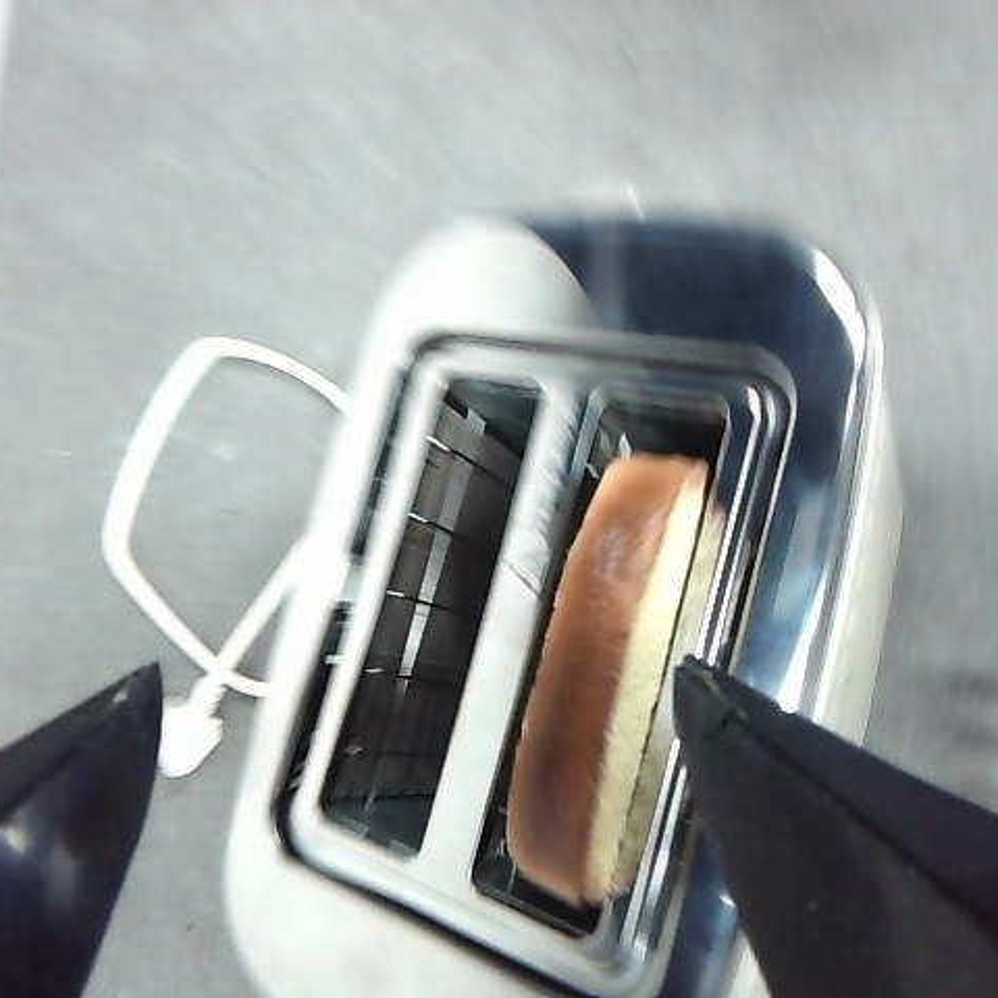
| nearest to tool tip (the bread vs the toaster) | bread |
